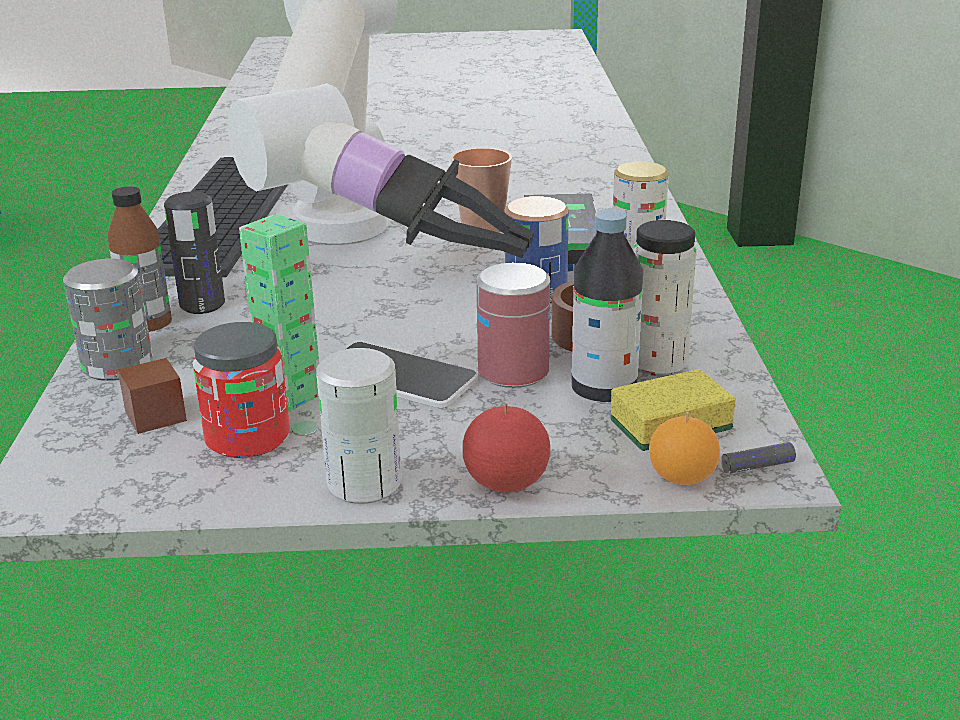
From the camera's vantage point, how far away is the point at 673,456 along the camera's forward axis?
98.7 cm

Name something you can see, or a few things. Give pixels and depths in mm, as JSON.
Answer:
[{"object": "can", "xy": [194, 252], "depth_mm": 1303}, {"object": "battery", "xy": [758, 457], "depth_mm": 1027}]

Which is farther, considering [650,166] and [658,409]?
[650,166]

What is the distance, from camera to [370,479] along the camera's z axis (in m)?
0.985

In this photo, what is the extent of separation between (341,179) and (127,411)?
1.058ft

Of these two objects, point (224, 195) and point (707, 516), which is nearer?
point (707, 516)

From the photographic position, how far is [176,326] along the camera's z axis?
1315 mm

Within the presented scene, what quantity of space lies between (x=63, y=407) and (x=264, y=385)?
25.4 centimetres

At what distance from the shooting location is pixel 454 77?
228.8 centimetres

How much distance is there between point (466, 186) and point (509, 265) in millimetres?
110

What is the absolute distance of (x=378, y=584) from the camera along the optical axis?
219.8cm

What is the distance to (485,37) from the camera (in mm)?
2599

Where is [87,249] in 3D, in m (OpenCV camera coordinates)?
(-1.262, -0.355, 3.710)

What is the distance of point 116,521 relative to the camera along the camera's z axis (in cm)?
98.3

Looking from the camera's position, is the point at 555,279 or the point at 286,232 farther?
the point at 555,279

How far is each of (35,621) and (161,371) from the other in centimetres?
121.8

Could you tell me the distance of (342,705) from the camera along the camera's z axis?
1.921 meters

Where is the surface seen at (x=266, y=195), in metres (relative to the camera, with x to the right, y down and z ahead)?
(-0.305, -0.235, 1.648)
